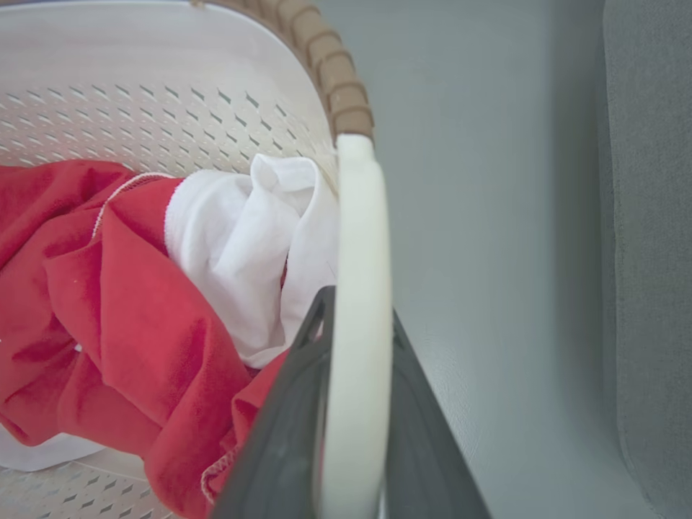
> What's the depth to pixel (492, 391)?
210 millimeters.
> Which one is less deep in the scene, pixel (490, 316) or pixel (104, 215)?
Pixel (104, 215).
> Pixel (56, 363) and pixel (127, 46): which of them is farther from the lens?
Pixel (56, 363).
> Estimate the distance that separates pixel (104, 215) and pixel (490, 316).
214 millimeters.
